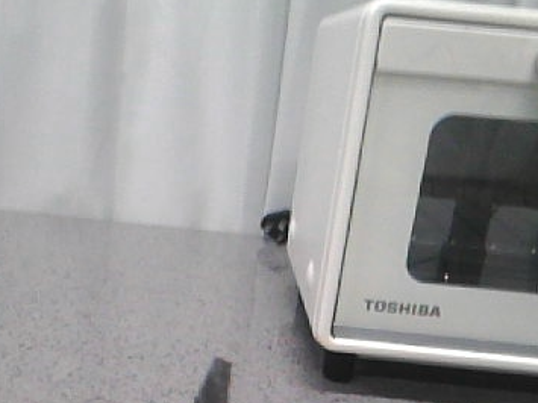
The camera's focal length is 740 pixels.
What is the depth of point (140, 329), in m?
0.485
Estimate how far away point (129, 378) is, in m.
0.409
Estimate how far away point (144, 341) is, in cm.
46.2
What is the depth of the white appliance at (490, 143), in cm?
36.6
